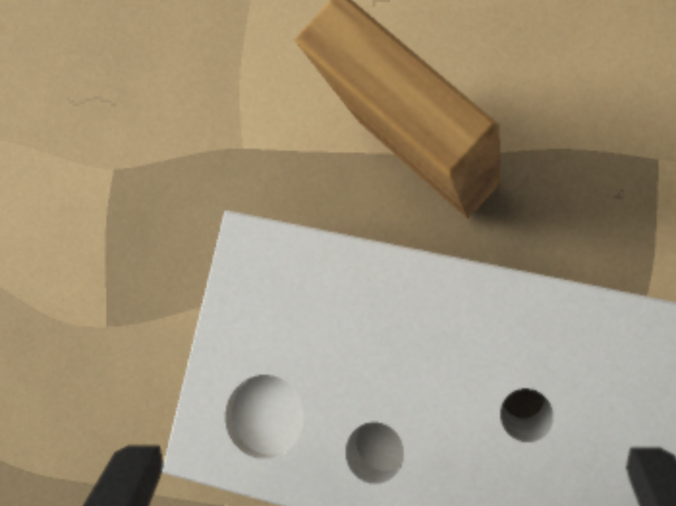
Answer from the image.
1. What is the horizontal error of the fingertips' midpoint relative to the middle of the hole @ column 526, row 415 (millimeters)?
19 mm
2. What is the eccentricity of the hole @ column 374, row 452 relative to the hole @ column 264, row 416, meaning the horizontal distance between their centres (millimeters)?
22 mm
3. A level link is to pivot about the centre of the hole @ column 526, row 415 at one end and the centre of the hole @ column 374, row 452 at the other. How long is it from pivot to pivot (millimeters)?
29 mm
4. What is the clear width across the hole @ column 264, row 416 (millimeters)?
16 mm
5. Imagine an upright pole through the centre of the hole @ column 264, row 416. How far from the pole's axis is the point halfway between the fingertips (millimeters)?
30 mm
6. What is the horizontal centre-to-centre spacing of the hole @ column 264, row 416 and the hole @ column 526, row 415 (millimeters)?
49 mm
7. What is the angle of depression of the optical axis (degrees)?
76 deg
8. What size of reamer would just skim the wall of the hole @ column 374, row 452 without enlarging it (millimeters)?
11 mm
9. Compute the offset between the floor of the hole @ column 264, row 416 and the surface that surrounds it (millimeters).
4 mm
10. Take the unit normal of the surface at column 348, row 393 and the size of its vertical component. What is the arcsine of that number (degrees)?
90 deg
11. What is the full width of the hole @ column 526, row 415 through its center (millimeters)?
10 mm
